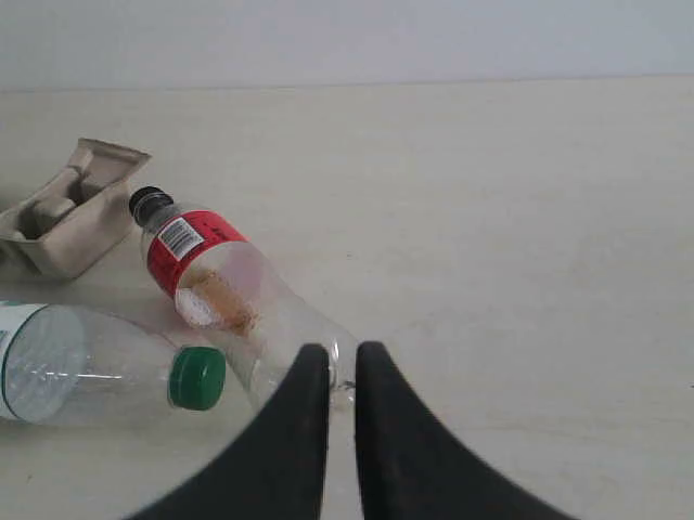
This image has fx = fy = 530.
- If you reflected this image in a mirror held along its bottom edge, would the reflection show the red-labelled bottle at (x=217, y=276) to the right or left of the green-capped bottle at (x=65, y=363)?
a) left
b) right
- b
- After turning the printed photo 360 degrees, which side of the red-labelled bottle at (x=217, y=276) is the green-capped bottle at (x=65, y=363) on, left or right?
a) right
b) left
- b
